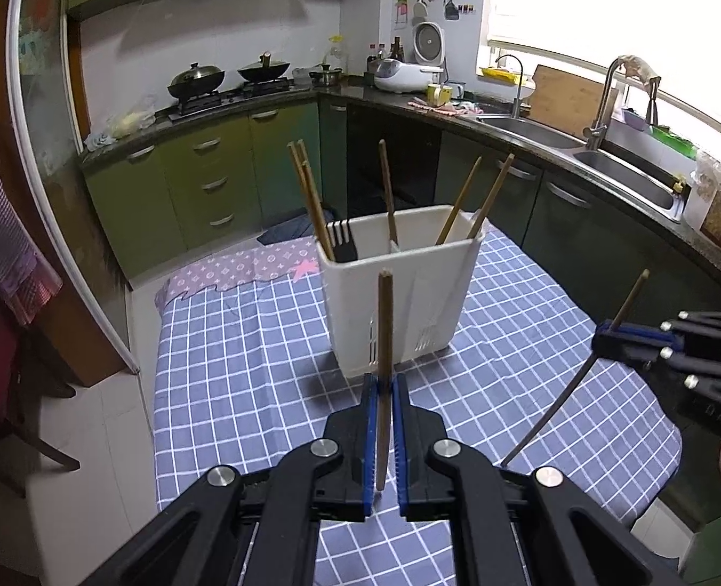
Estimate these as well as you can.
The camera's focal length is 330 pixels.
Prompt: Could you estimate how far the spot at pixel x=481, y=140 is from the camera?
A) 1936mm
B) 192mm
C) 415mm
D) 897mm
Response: D)

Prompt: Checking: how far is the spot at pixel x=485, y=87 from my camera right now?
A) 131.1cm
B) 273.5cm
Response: A)

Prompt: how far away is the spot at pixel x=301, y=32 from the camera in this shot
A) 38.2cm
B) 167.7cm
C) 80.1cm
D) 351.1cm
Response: B)

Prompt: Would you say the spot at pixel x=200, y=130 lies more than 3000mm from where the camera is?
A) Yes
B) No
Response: B)

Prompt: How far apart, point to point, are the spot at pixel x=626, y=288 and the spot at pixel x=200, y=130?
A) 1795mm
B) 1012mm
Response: A)

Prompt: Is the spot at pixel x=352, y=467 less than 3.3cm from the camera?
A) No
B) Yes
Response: A)

